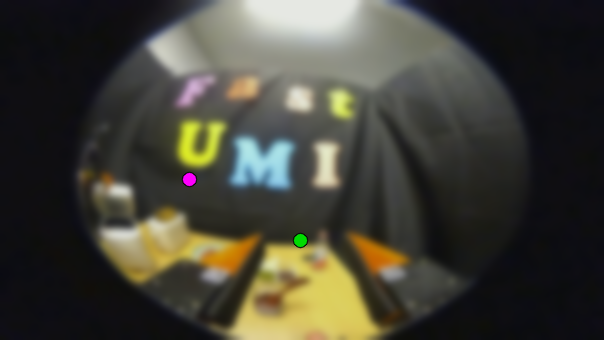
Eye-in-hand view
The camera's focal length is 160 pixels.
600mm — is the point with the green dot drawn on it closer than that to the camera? No.
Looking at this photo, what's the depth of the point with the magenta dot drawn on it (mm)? The depth is 752mm.
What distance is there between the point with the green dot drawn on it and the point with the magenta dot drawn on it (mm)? Just about 815mm.
